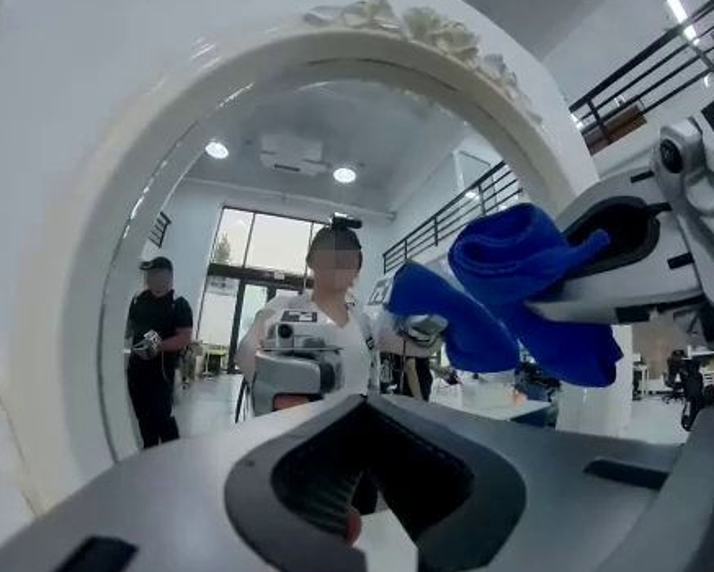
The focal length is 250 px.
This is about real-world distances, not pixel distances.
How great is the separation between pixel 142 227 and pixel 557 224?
28.3cm

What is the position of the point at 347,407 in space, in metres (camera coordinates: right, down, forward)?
(-0.004, 0.050, 0.096)

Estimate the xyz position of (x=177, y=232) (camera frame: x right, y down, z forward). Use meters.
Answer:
(-4.713, -1.351, 5.579)

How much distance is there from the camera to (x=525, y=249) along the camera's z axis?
10.8 cm

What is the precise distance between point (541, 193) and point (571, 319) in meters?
0.23

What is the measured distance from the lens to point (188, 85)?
0.389 feet

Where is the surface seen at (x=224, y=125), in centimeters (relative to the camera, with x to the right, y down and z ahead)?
(-11.2, -13.4, 17.0)

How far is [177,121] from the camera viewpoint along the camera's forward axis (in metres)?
0.12

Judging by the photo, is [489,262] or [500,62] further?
[500,62]

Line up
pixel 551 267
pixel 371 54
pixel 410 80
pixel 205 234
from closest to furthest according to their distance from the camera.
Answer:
pixel 551 267 < pixel 371 54 < pixel 410 80 < pixel 205 234

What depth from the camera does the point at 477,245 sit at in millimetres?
133

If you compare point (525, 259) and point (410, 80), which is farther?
point (410, 80)

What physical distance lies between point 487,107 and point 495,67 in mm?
53

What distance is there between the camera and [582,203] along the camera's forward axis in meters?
0.12

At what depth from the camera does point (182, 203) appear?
568.7 centimetres

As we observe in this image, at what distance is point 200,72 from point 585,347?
313 mm

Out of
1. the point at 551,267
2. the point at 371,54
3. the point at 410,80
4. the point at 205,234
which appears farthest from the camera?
the point at 205,234

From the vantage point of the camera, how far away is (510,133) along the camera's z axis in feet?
0.82

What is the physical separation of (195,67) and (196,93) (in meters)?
0.02

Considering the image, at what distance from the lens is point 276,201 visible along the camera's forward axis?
6.68m

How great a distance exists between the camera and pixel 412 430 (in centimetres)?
7.3
